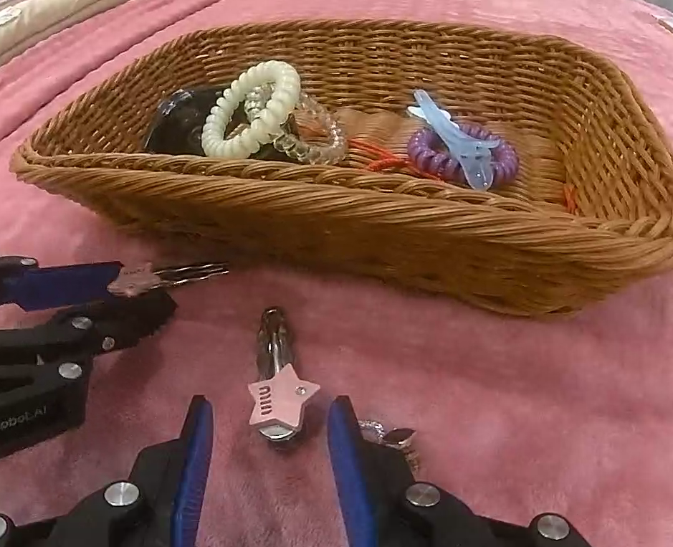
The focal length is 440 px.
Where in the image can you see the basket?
(346,226)

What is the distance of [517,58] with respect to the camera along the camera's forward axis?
0.723ft

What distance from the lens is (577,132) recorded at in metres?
0.207

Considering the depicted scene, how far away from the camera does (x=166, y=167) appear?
13.6 centimetres

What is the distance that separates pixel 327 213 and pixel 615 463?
11.9 cm

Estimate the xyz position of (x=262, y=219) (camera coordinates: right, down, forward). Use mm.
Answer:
(-25, -19, 147)

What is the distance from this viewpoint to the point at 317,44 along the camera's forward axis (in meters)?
0.257

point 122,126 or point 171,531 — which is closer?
point 171,531

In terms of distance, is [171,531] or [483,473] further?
[483,473]

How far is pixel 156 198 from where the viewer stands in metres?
0.147

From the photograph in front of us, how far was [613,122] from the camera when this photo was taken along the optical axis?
0.167m

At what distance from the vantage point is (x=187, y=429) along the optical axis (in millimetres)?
96

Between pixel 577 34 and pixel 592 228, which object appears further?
pixel 577 34

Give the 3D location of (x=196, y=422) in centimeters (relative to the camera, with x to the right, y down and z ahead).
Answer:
(-3.3, 3.6, 9.9)

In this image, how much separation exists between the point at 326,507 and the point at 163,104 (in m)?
0.181

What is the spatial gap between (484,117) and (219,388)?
0.207 meters

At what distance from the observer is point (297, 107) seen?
20.0cm

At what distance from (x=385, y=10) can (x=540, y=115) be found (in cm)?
38.2
